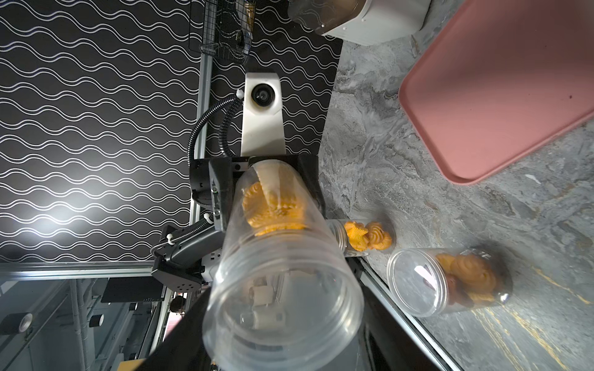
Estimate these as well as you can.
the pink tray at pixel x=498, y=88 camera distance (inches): 10.3
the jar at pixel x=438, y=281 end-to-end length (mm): 138
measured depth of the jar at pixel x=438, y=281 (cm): 20.4
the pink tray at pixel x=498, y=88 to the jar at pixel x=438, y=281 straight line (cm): 24.0
